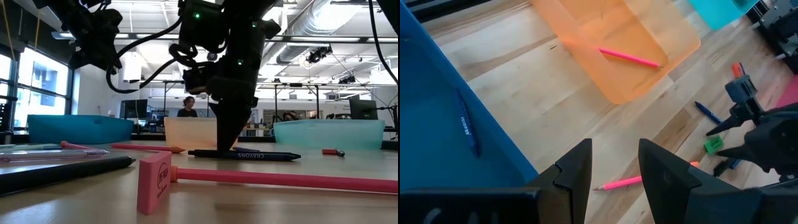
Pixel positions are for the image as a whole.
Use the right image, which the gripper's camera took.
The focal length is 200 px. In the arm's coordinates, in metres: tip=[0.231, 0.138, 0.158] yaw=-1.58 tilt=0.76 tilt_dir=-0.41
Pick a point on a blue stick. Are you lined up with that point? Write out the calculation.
Blue stick: at (465, 127)
Where the gripper would land if it went straight down: (562, 170)
Error right in the picture ≈ -0.119 m
Error up in the picture ≈ 0.045 m
Picture right, in the arm's axes = (cos(yaw), sin(yaw)) = (cos(-1.58), sin(-1.58)) = (-0.009, -1.000)
Picture up, in the arm's axes = (-sin(yaw), cos(yaw)) = (1.000, -0.009)
Move = error right × picture right + error up × picture up = -0.119 × (-0.009, -1.000) + 0.045 × (1.000, -0.009) = (0.046, 0.119) m
Target = tip + move = (0.231, 0.138) + (0.046, 0.119) = (0.277, 0.257) m
Distance to move = √(0.046² + 0.119²) = 0.128 m
Lined up (within 0.02 m)? 0.128 ≥ 0.02, so no
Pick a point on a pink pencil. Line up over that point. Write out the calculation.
Pink pencil: at (629, 57)
Where the gripper would land if it went straight down: (562, 170)
Error right in the picture ≈ 0.104 m
Error up in the picture ≈ 0.192 m
Picture right, in the arm's axes = (cos(yaw), sin(yaw)) = (cos(-1.58), sin(-1.58)) = (-0.009, -1.000)
Picture up, in the arm's axes = (-sin(yaw), cos(yaw)) = (1.000, -0.009)
Move = error right × picture right + error up × picture up = 0.104 × (-0.009, -1.000) + 0.192 × (1.000, -0.009) = (0.191, -0.106) m
Target = tip + move = (0.231, 0.138) + (0.191, -0.106) = (0.422, 0.032) m
Distance to move = √(0.191² + (-0.106)²) = 0.218 m
Lined up to begin with (within 0.02 m)? 0.218 ≥ 0.02, so no
